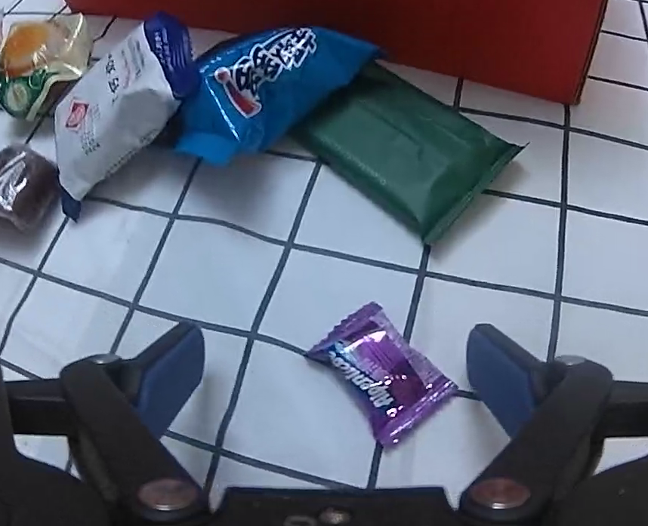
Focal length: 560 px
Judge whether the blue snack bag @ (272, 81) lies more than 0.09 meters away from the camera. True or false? true
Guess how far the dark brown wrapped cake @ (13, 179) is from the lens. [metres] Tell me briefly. Roughly 0.202 meters.
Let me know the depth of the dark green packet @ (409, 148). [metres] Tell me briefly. 0.202 meters.
